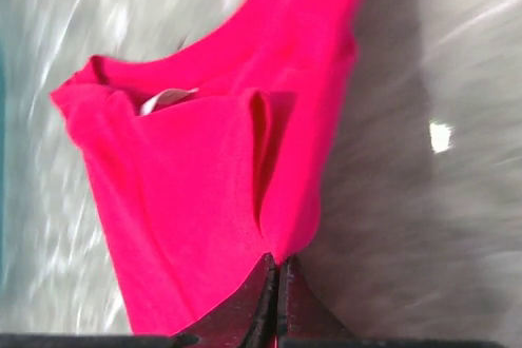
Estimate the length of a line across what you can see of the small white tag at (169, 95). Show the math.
Real size ≈ 3.2 cm
Opposite edges: (140, 108), (186, 89)
Apparent size = sqrt((186 - 140)^2 + (108 - 89)^2) = 50 px
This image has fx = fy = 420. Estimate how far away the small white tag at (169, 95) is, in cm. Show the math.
Distance from the camera = focal length * real size / apparent size = 420 * 3.2 / 50 = 26.9 cm
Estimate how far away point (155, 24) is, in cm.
27.0
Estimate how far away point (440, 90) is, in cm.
18.8
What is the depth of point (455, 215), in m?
0.193
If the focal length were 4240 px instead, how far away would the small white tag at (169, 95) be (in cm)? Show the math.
Distance from the camera = focal length * real size / apparent size = 4240 * 3.2 / 50 = 271.4 cm
